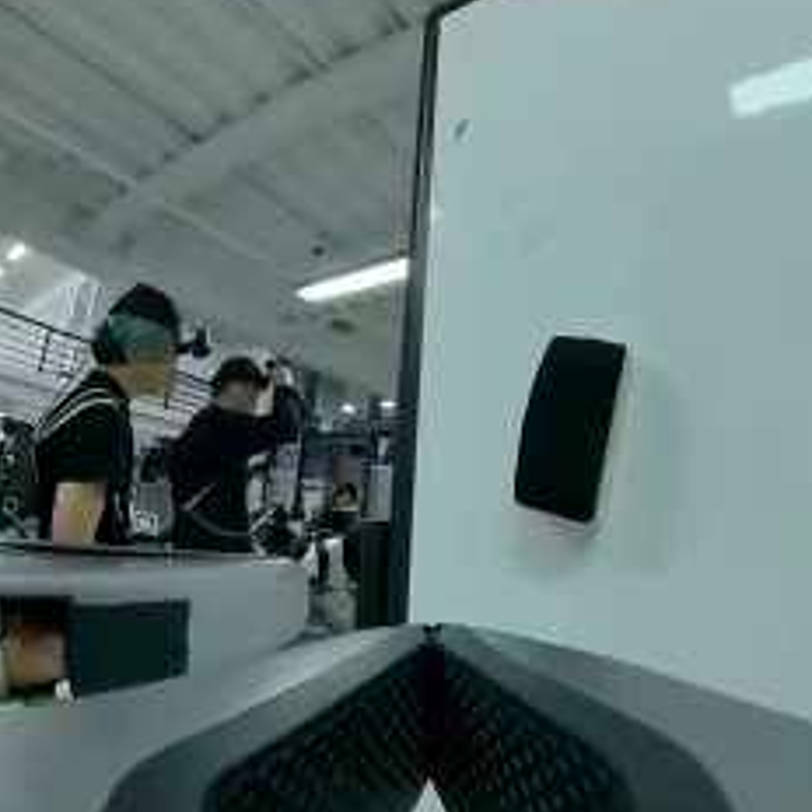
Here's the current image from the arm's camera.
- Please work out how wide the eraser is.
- Probably around 5.2 centimeters.
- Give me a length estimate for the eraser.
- Maybe 11.0 centimeters.
